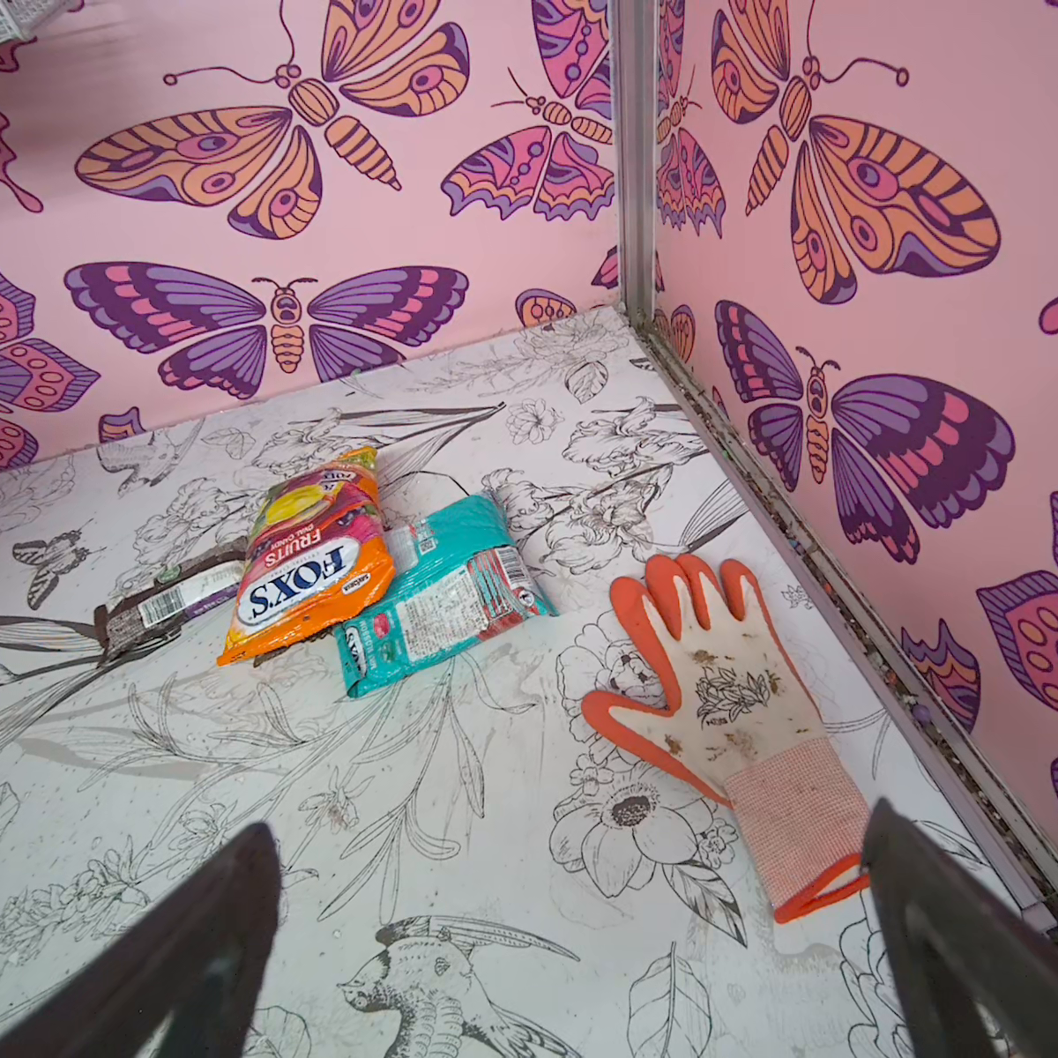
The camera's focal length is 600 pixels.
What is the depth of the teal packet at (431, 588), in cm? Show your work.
Actual span ≈ 14.1 cm
Opposite edges: (335, 630), (518, 552)
Span in pixels = √((518 − 335)² + (630 − 552)²) = 199 px
Distance = focal length × actual span / span in pixels = 600 × 14.1 / 199 = 42.5 cm
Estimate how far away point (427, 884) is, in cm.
33.6
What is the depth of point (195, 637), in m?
0.46
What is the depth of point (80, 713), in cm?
43.0
